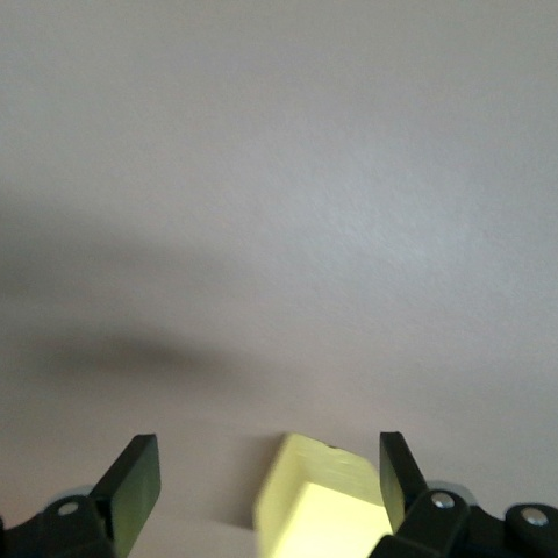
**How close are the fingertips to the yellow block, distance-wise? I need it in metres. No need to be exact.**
0.10 m

